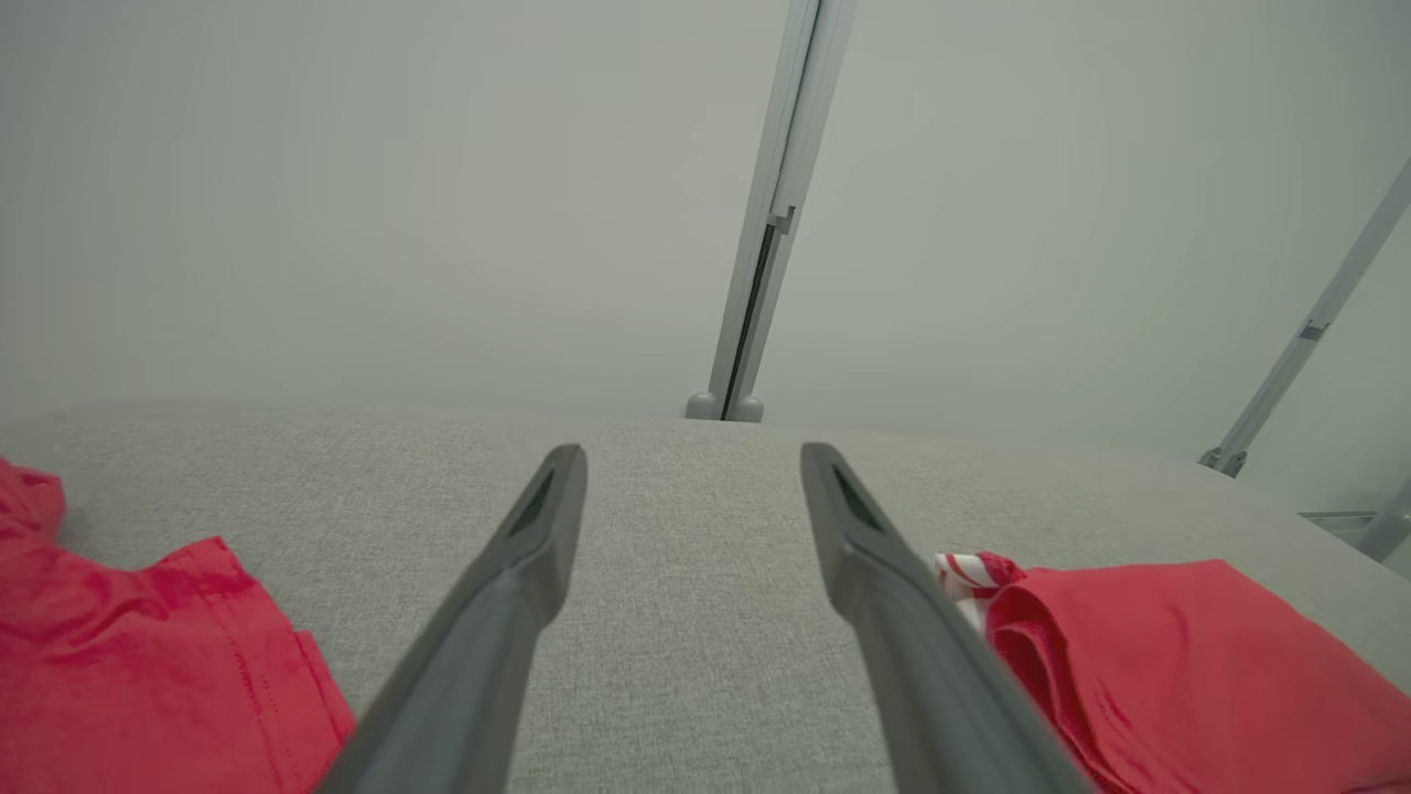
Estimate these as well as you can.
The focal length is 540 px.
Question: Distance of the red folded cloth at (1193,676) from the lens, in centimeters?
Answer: 20.7cm

